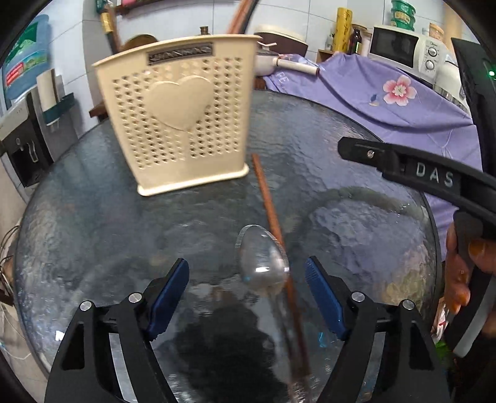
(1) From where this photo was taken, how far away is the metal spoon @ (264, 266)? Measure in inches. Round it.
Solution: Estimated at 5 inches.
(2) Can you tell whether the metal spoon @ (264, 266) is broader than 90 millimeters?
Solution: No
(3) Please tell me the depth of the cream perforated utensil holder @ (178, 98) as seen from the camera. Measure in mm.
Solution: That's 131 millimeters.
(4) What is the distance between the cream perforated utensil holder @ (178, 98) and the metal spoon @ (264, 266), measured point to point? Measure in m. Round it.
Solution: About 0.15 meters.
